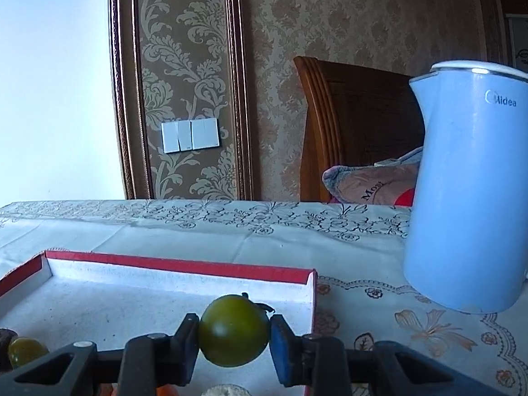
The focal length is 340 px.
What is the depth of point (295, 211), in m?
0.55
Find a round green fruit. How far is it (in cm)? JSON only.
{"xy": [234, 325], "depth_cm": 12.8}
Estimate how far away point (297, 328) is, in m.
0.27
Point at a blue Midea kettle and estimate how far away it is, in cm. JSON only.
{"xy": [479, 223], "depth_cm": 24.5}
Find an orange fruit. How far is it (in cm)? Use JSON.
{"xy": [167, 394], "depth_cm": 17.7}
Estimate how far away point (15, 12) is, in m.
0.66
